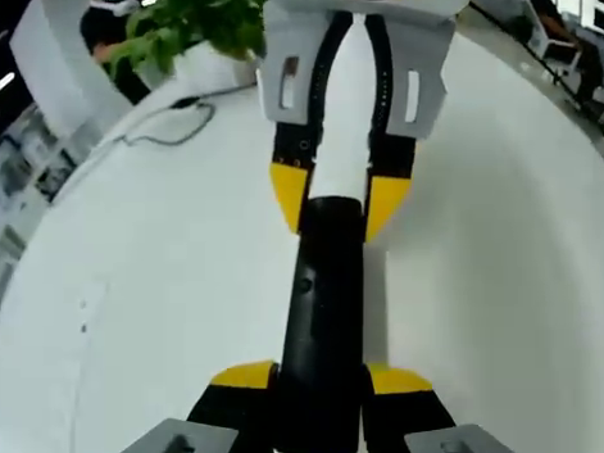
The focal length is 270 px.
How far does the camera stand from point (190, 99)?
544 mm

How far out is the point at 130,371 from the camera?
17.5 cm

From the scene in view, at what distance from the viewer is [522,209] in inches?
6.59

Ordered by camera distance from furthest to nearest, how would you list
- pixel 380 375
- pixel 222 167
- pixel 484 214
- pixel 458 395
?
pixel 222 167 → pixel 484 214 → pixel 458 395 → pixel 380 375

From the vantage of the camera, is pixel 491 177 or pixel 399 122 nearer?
pixel 399 122

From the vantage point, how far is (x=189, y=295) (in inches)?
8.26

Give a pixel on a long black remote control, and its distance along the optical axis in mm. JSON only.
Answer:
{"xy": [319, 326], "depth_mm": 116}

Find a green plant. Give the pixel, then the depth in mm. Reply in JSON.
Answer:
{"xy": [196, 14], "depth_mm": 343}

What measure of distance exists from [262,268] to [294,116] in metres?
0.121

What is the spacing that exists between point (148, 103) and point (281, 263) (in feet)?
3.075

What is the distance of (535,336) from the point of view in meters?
0.111

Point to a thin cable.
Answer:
(203, 126)

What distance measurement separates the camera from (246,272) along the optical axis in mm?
208

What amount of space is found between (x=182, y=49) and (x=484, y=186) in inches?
20.36

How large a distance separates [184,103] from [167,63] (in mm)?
131

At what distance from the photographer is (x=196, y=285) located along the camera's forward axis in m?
0.215

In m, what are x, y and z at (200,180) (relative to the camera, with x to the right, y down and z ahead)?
(-0.126, -0.056, 0.316)

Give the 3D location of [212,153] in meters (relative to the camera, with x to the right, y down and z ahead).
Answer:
(-0.126, -0.101, 0.353)

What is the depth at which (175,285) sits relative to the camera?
0.221 meters

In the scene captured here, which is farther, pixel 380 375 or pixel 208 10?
pixel 208 10
